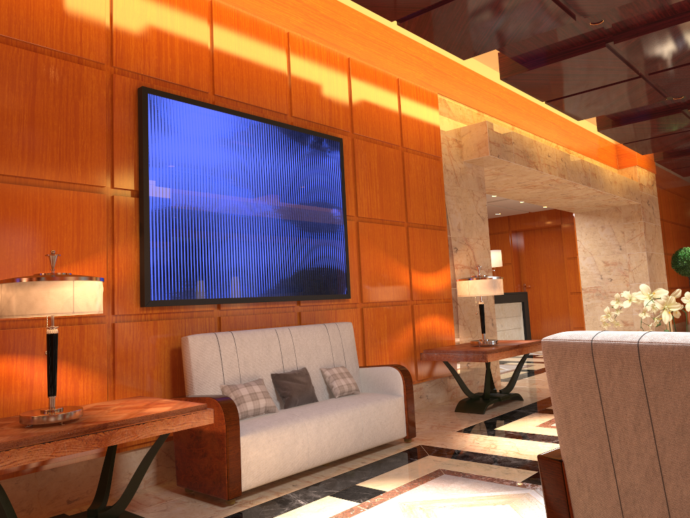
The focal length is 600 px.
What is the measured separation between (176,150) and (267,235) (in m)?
0.96

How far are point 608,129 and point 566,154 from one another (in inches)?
32.8

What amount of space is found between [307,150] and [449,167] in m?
2.48

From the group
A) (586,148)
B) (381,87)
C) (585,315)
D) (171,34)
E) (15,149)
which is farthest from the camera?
(585,315)

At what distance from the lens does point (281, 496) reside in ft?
11.3

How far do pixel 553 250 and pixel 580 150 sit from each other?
4551mm

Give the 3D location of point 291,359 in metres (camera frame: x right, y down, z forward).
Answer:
(-0.39, 0.90, 4.33)

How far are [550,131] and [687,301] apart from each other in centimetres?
702

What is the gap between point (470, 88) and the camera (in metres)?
7.60

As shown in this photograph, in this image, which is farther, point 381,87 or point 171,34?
point 381,87

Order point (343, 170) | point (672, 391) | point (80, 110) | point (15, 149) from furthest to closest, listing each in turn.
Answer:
point (343, 170)
point (80, 110)
point (15, 149)
point (672, 391)

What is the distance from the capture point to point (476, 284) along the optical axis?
5756 mm

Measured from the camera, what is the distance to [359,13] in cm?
600

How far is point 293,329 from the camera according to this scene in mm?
4459

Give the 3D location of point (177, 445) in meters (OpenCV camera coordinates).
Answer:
(-1.02, 1.28, 3.62)

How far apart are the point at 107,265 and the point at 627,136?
761 centimetres

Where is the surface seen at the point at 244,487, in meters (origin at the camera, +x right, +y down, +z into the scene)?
(-0.57, 1.43, 3.39)

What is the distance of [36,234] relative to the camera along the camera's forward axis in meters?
3.39

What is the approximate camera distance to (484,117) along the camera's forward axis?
7.83 metres

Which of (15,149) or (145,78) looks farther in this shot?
(145,78)

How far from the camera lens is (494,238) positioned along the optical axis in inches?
595

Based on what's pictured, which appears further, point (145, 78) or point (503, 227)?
point (503, 227)

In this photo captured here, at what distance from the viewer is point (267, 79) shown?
4.89 meters
